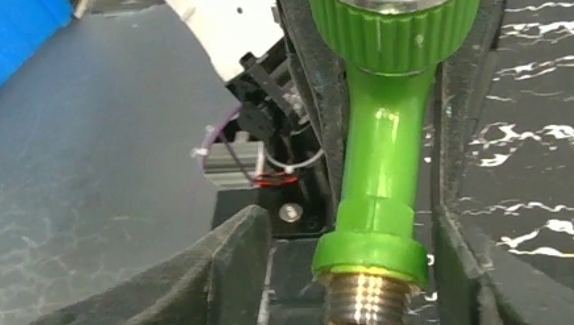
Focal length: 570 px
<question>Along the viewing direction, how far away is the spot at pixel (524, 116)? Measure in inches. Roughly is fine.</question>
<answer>Approx. 22 inches.</answer>
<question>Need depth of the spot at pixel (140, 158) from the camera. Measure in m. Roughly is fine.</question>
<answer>Approx. 0.63 metres.</answer>
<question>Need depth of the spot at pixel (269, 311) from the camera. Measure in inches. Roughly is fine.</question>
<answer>Approx. 20 inches.</answer>
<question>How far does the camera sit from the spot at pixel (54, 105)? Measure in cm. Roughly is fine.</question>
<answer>Approx. 71 centimetres.</answer>
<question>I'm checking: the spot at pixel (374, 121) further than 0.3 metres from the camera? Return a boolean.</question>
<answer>False</answer>
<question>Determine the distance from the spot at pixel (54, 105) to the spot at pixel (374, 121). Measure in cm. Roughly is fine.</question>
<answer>Approx. 64 centimetres.</answer>
